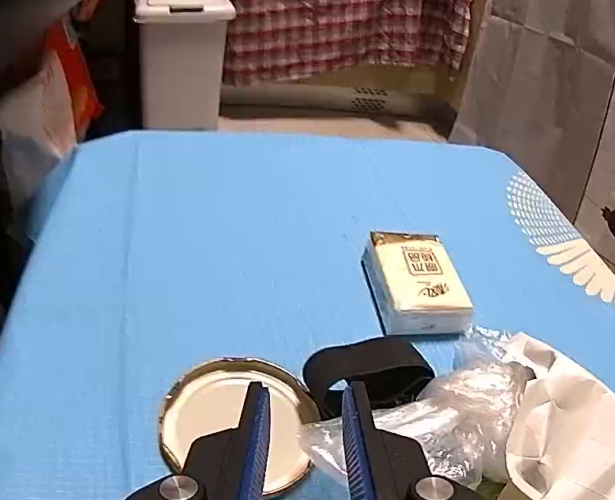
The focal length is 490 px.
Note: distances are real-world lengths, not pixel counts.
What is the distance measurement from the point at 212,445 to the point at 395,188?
366mm

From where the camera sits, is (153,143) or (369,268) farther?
(153,143)

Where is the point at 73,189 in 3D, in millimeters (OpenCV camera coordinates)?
(-190, -51, 363)

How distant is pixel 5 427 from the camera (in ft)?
0.648

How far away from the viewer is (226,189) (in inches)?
15.22

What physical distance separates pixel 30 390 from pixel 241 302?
136 mm

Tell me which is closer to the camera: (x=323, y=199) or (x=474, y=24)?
(x=323, y=199)

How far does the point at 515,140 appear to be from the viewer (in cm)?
94.6

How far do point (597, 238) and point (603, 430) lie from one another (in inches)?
25.13

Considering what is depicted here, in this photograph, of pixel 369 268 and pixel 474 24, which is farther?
pixel 474 24

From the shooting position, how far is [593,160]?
2.305ft

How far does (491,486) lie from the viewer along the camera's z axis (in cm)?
17.9

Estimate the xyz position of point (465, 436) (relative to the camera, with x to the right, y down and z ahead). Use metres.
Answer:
(0.065, 0.076, 0.183)

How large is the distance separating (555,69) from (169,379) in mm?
881

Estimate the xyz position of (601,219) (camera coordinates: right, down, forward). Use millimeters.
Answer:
(481, -54, 690)

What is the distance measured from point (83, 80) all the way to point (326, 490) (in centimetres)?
76.5

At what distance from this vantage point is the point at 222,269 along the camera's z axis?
1.029ft

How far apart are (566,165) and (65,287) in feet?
2.678

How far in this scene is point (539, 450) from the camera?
0.168 metres

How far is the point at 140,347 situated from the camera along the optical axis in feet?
0.831

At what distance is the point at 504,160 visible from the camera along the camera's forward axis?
1.726 feet

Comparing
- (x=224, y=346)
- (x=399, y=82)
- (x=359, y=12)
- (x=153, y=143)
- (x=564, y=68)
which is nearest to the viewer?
(x=224, y=346)

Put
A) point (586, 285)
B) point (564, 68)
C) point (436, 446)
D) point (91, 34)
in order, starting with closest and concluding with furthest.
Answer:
point (436, 446) → point (586, 285) → point (564, 68) → point (91, 34)
